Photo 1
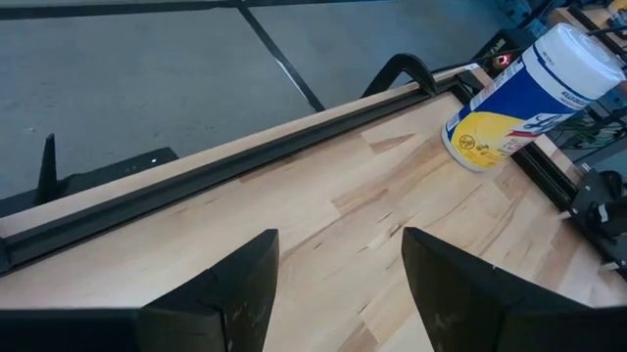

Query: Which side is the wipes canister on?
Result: right
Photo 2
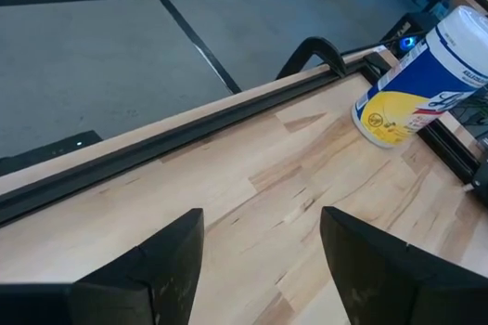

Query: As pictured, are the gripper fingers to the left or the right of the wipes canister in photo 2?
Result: left
